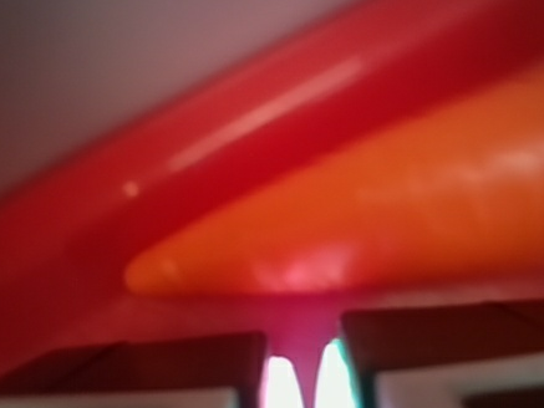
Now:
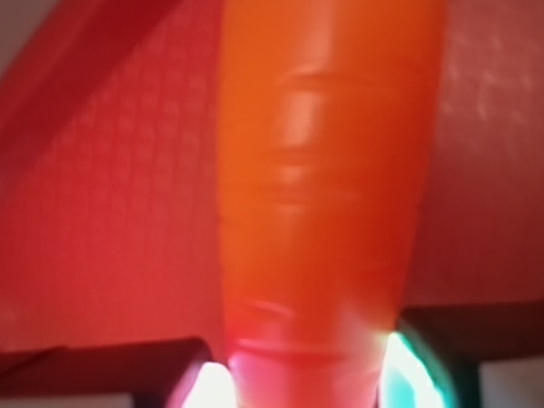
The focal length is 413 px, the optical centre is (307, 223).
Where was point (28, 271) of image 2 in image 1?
out of view
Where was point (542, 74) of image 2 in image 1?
out of view
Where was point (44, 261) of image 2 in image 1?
out of view
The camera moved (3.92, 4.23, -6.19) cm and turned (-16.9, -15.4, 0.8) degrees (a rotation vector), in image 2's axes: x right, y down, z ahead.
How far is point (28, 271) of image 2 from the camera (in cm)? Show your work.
Match in image 1: out of view, so can't triangulate
Estimated depth: about 14.8 cm
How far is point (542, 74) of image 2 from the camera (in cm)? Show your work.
Match in image 1: out of view, so can't triangulate
Estimated depth: about 9.1 cm
